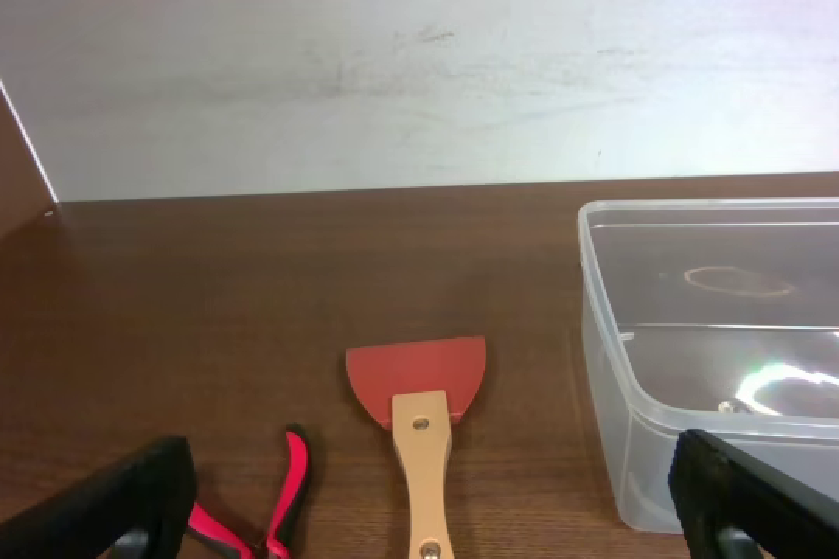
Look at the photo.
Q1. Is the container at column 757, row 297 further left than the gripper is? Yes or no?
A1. no

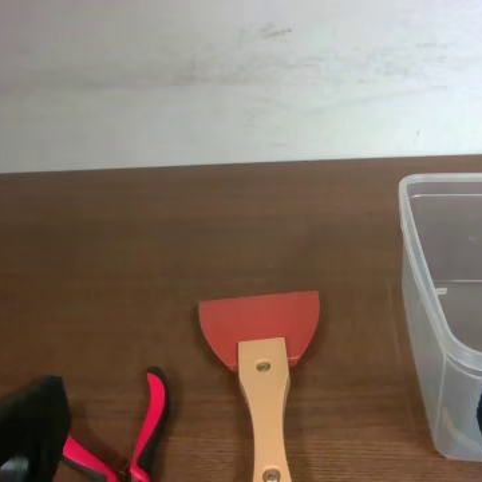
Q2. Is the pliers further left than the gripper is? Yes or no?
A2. yes

